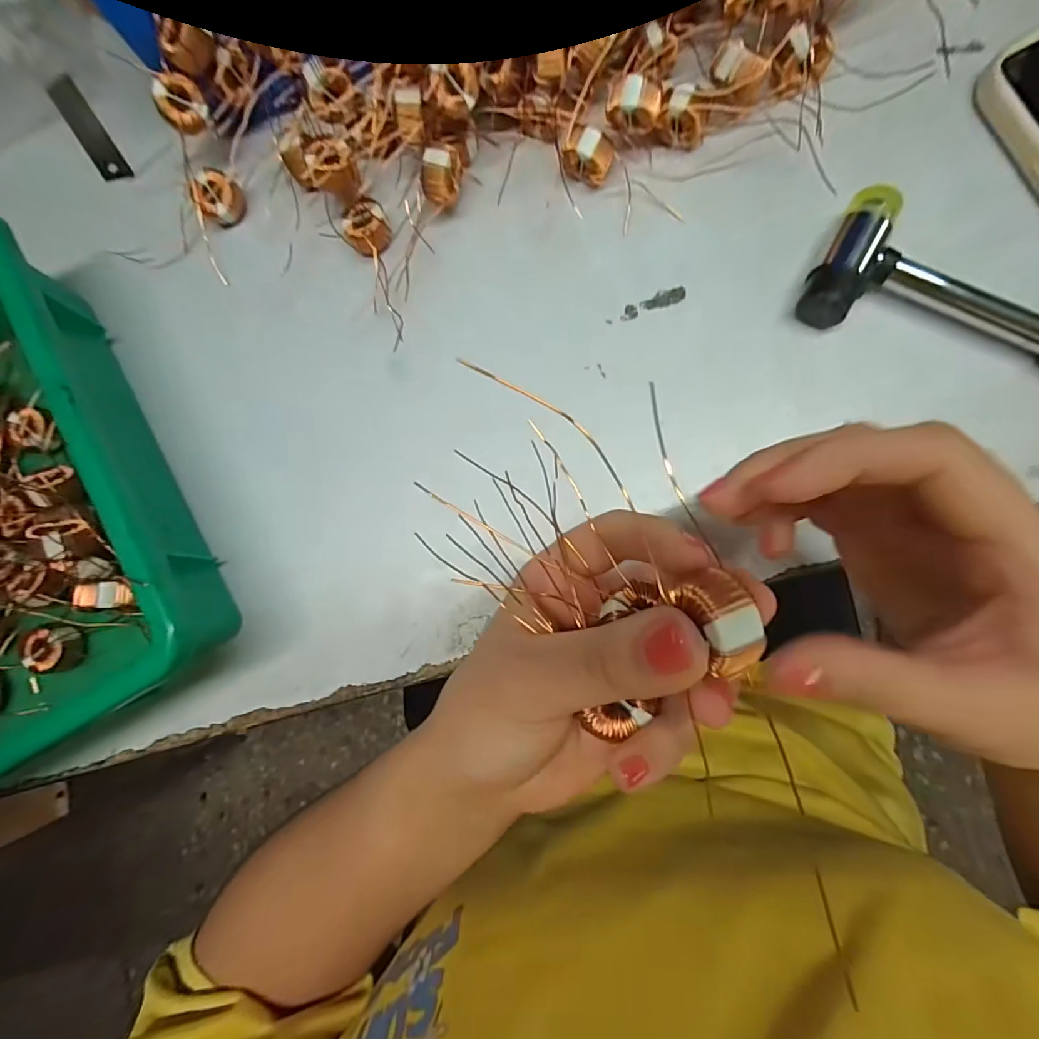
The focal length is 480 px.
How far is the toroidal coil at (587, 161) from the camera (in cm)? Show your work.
Edges: (589, 125), (590, 188)
Real size ~ 3.2 cm
Size in the image = sqrt((590 - 589)**2 + (188 - 125)**2) = 63 px
Depth = focal length * real size / size in the image = 480 * 3.2 / 63 = 24.4 cm
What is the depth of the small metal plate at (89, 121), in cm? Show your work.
Edges: (55, 79), (120, 179)
Real size ~ 7.3 cm
Size in the image = sqrt((120 - 55)**2 + (179 - 79)**2) = 119 px
Depth = focal length * real size / size in the image = 480 * 7.3 / 119 = 29.4 cm
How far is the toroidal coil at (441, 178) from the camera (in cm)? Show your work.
Edges: (448, 145), (439, 211)
Real size ~ 3.4 cm
Size in the image = sqrt((448 - 439)**2 + (211 - 145)**2) = 67 px
Depth = focal length * real size / size in the image = 480 * 3.4 / 67 = 24.4 cm
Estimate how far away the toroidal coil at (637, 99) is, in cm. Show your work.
Edges: (634, 73), (634, 131)
Real size ~ 2.7 cm
Size in the image = 131 - 73 = 58 px
Depth = focal length * real size / size in the image = 480 * 2.7 / 58 = 22.3 cm
